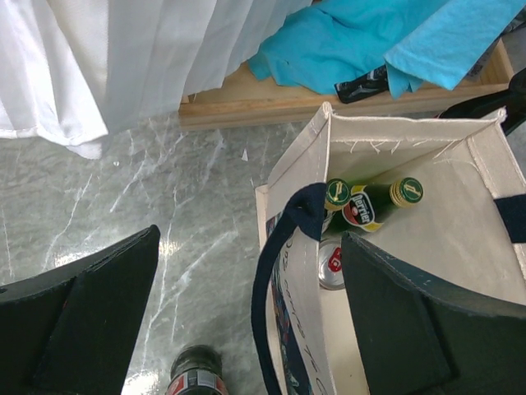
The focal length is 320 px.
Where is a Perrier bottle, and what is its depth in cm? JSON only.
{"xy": [373, 202], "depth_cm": 33.8}
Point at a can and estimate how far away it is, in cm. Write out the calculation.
Position in the image: (329, 255)
Edges: (328, 240), (332, 290)
Apparent span = sqrt((332 - 328)^2 + (290 - 240)^2) = 50 px
Real span: about 5.0 cm
Distance from the camera = focal length * real span / apparent span = 320 * 5.0 / 50 = 32.0 cm
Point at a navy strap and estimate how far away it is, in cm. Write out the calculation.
Position in the image: (512, 207)
Edges: (510, 197), (510, 237)
Apparent span = 237 - 197 = 40 px
Real span: about 3.2 cm
Distance from the camera = focal length * real span / apparent span = 320 * 3.2 / 40 = 25.6 cm
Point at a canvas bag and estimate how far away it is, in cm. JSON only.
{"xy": [463, 162], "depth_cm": 27.1}
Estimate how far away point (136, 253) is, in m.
0.12
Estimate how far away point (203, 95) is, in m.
0.47
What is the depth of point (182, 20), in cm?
21.2
